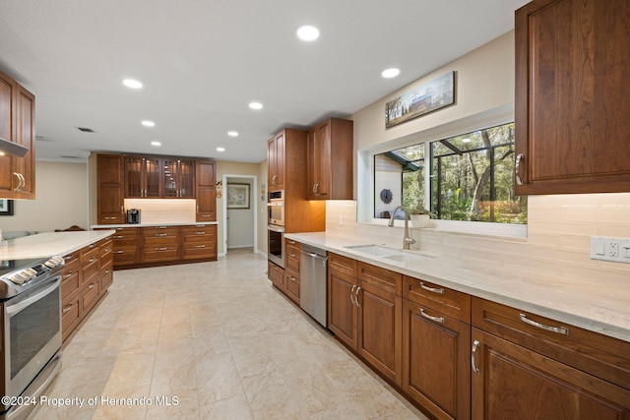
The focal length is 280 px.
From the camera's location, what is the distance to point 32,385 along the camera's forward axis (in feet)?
5.83

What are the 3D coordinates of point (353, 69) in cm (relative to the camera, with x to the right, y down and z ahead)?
(32, -117, 234)

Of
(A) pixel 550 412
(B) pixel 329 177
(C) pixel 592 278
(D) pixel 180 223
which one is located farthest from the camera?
(D) pixel 180 223

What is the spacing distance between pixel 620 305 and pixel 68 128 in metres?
5.83

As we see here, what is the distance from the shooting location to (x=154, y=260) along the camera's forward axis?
5789 mm

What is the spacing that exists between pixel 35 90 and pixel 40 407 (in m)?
2.77

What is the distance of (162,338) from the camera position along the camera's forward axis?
2727 millimetres

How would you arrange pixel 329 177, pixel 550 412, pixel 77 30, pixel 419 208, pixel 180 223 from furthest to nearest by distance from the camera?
pixel 180 223
pixel 329 177
pixel 419 208
pixel 77 30
pixel 550 412

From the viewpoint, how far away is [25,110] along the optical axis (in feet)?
8.46

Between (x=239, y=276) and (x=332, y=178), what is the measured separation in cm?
280

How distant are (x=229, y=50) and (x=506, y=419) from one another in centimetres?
267

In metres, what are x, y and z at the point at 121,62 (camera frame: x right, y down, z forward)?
(-1.51, -1.15, 2.19)

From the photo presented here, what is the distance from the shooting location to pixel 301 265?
10.8 ft

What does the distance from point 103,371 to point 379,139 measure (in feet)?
10.5

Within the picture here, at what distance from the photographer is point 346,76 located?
8.08ft

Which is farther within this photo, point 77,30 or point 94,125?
point 94,125

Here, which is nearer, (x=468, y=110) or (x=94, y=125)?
(x=468, y=110)

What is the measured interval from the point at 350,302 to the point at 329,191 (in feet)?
4.71

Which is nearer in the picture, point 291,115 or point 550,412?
point 550,412

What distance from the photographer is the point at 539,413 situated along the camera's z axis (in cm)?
114

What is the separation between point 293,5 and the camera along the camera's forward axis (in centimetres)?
159

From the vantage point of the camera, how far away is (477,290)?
1344 millimetres

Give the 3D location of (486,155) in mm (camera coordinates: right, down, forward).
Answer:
(1343, -423, 2201)
